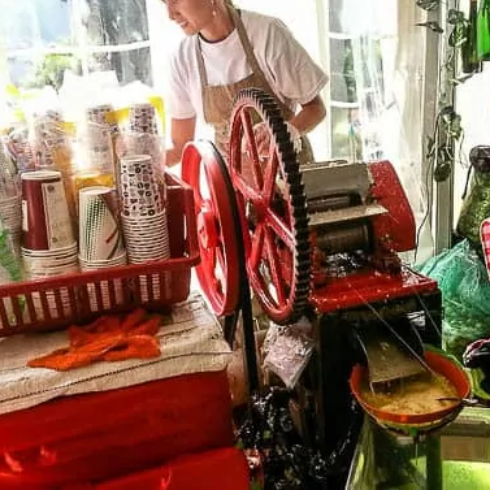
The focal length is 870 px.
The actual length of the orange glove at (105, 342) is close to 1.0 ft.
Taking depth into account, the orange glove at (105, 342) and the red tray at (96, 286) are 0.4 ft apart.
